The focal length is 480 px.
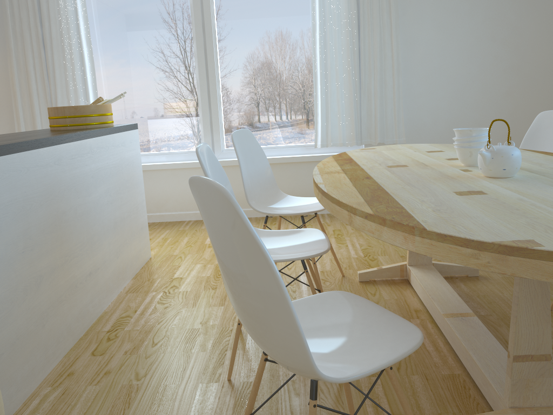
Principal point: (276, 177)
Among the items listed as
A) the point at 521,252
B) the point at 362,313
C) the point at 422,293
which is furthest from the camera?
the point at 422,293

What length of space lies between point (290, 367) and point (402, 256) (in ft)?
7.36

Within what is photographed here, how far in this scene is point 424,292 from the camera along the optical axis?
234 centimetres

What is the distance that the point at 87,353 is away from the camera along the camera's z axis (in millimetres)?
2105

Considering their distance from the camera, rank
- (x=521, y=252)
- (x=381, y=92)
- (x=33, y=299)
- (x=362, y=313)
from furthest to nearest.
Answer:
(x=381, y=92) > (x=33, y=299) > (x=362, y=313) > (x=521, y=252)

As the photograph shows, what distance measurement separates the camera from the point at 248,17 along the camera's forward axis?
4204 mm

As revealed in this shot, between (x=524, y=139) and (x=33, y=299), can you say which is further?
(x=524, y=139)

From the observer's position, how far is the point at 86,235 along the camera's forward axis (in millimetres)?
2381

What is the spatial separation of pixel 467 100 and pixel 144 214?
113 inches

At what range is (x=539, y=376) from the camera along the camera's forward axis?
1.43m

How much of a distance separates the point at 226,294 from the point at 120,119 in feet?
7.81

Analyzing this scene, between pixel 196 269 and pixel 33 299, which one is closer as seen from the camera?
pixel 33 299

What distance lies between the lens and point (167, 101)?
4343 mm

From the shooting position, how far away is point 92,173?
8.17 ft

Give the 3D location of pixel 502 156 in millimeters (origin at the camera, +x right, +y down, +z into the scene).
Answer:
(800, -74, 1693)

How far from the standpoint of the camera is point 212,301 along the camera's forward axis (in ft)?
8.45

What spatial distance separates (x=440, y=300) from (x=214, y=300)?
1.16m

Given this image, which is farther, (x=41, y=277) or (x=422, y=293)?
(x=422, y=293)

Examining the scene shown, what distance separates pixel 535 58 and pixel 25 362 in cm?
428

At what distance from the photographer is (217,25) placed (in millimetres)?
4222

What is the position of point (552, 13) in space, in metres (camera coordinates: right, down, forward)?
(2.33, -1.39, 4.04)

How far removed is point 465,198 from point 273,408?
3.16 ft

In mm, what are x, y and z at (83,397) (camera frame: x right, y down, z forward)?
(-717, 822, 1781)
